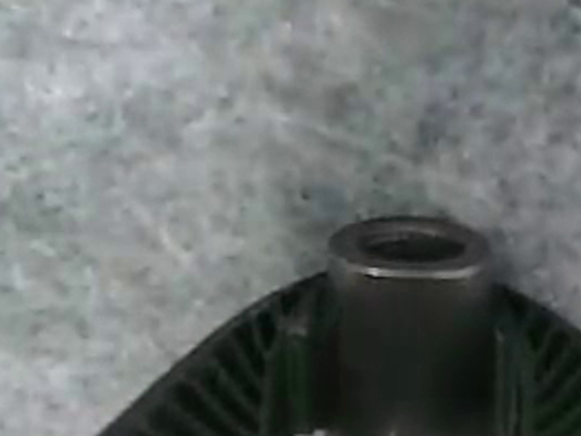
Query: camera to the spot at 387,266 distance pls
In inches, please.
Result: 4.2 inches
Query: Tell me how far into the scene the spot at 290,368 sits, measured from the camera. In inches, please.
Result: 4.4 inches
Query: Need depth of the spot at 365,144 from the camera. In inches, please.
Result: 4.6 inches
Query: Guess how far the spot at 47,147 is from the lens. In inches, please.
Result: 4.9 inches
Query: Camera distance of the spot at 482,370 in inches?
Result: 4.4 inches
